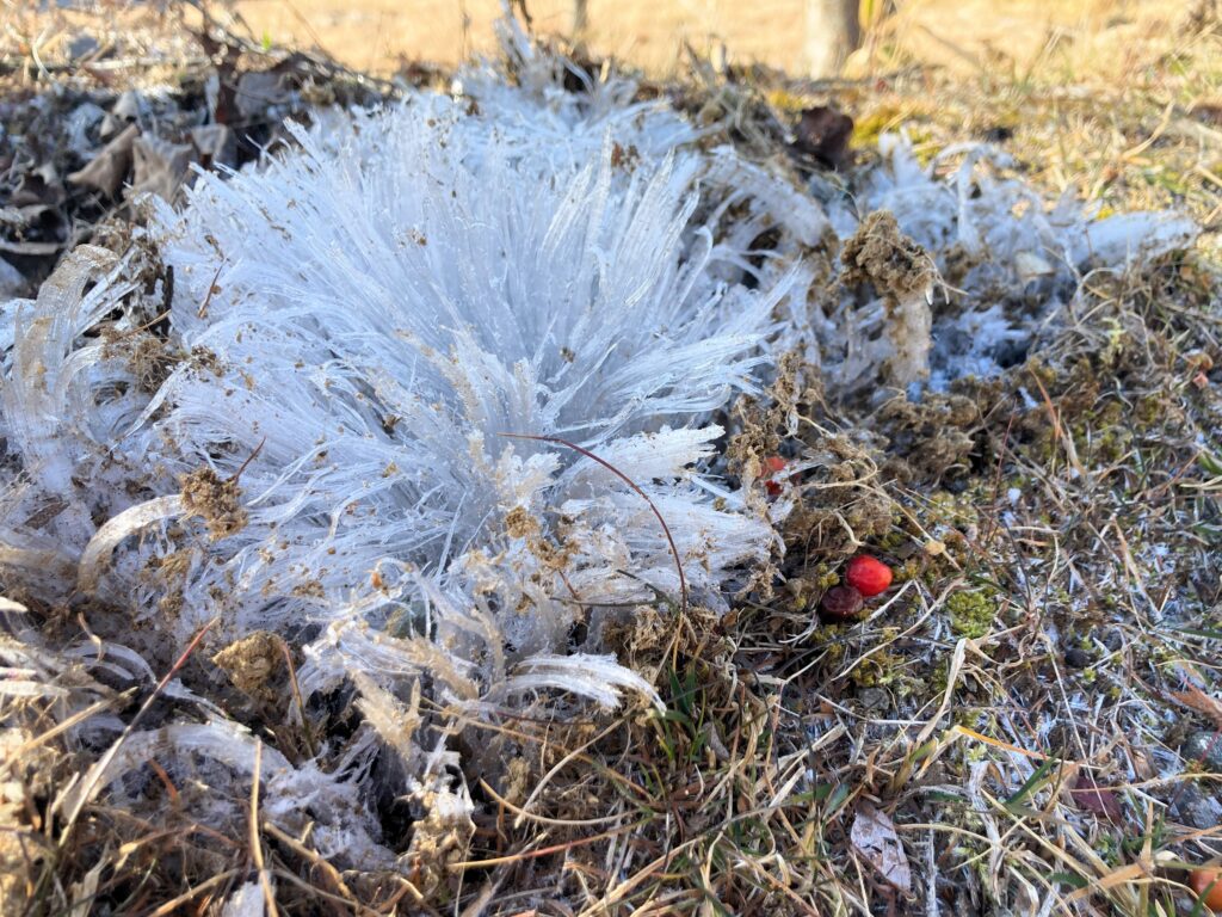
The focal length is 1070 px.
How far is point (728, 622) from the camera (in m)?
0.190
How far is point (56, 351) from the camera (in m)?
0.188
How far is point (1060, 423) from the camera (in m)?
0.239
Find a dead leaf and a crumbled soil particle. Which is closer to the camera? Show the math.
Dead leaf: at (881, 847), depth ≈ 17.8 cm
Crumbled soil particle: at (886, 259), depth ≈ 22.1 cm
Depths: 17.8 < 22.1
Closer to the camera: dead leaf
